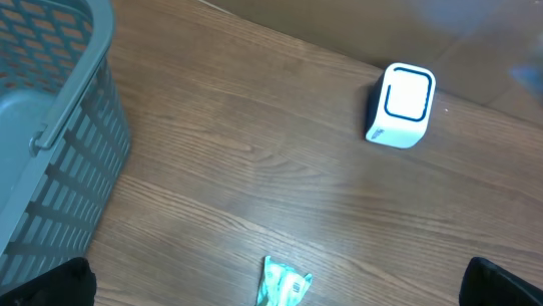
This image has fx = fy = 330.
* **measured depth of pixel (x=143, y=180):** 523 mm
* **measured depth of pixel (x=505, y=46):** 538 mm
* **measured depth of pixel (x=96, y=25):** 291 mm
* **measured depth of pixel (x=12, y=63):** 474 mm
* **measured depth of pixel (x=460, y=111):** 657 mm
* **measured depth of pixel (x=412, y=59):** 629 mm
